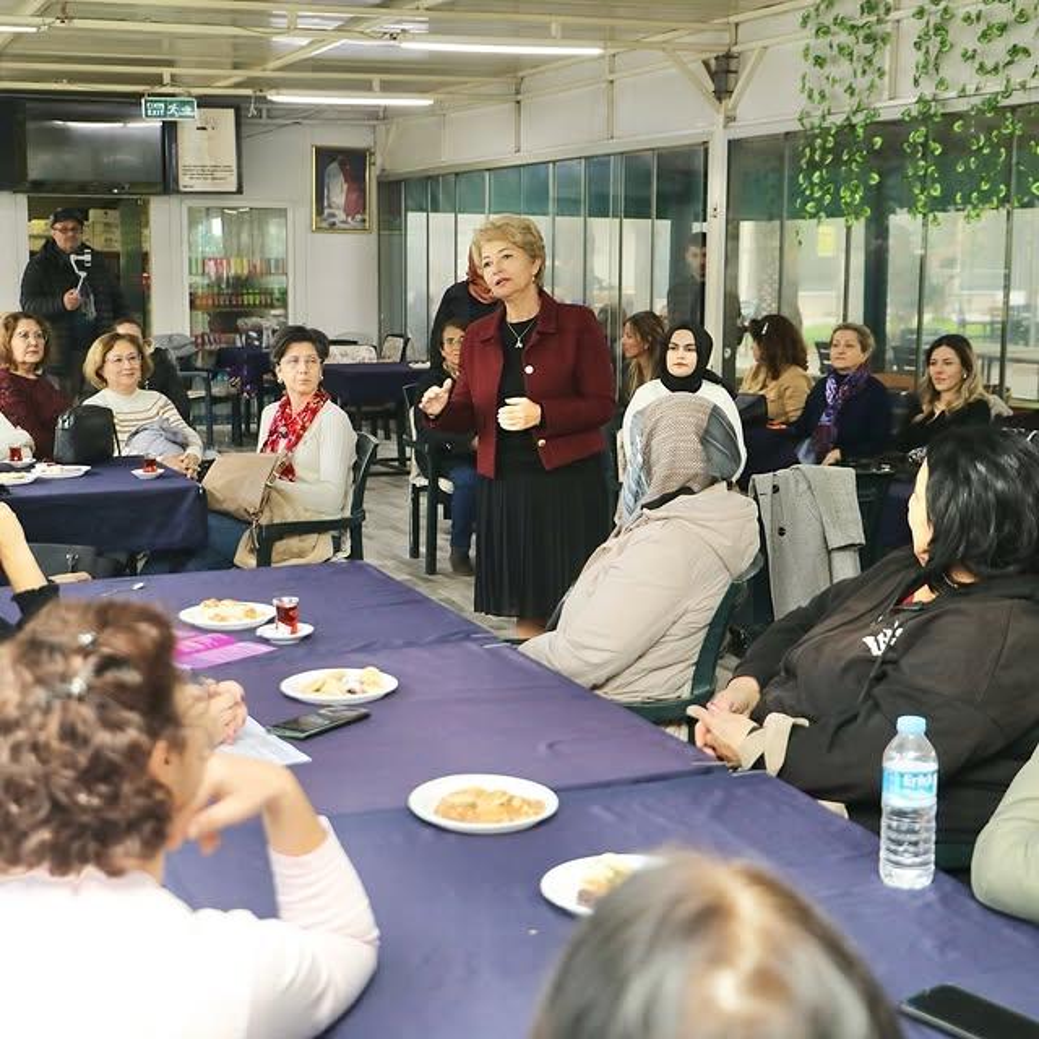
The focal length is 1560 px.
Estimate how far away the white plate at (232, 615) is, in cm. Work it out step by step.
Endpoints: (178, 615), (274, 615)
True size: about 22.4 cm
Apparent size = 274 - 178 = 96 px
Depth = focal length * true size / apparent size = 1560 * 22.4 / 96 = 364.0 cm
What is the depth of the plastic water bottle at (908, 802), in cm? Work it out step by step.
Endpoints: (911, 716), (906, 891)
True size: about 24.2 cm
Apparent size = sqrt((911 - 906)^2 + (891 - 716)^2) = 175 px
Depth = focal length * true size / apparent size = 1560 * 24.2 / 175 = 215.7 cm
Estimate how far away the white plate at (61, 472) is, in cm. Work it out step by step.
Endpoints: (32, 471), (88, 471)
True size: about 23.1 cm
Apparent size = 88 - 32 = 56 px
Depth = focal length * true size / apparent size = 1560 * 23.1 / 56 = 643.5 cm
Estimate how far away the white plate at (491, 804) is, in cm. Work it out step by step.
Endpoints: (406, 804), (559, 804)
True size: about 23.7 cm
Apparent size = 559 - 406 = 153 px
Depth = focal length * true size / apparent size = 1560 * 23.7 / 153 = 241.6 cm
